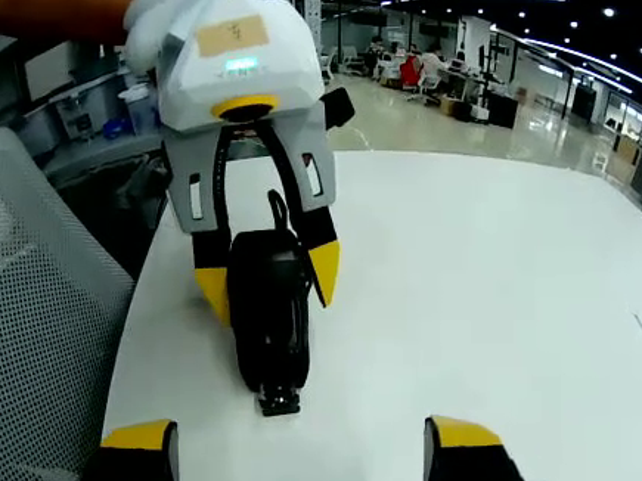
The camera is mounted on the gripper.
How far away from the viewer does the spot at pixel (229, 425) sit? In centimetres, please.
Roughly 16.3 cm.

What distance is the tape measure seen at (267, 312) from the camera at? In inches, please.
Roughly 6.4 in.

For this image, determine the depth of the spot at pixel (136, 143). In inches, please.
Roughly 33.9 in.

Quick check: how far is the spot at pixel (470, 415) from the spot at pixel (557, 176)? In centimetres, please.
Roughly 67.2 cm.

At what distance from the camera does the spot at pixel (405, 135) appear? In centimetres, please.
Roughly 321.8 cm.

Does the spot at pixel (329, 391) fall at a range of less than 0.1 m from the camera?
No.

